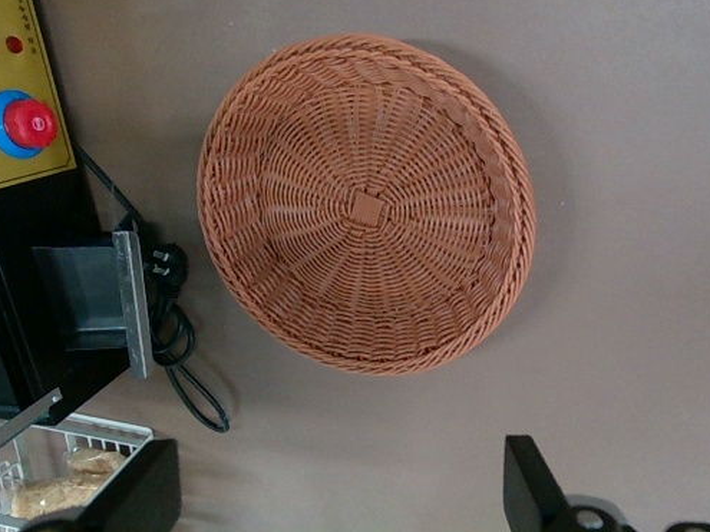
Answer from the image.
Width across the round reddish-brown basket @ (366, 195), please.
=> Approximately 0.288 m.
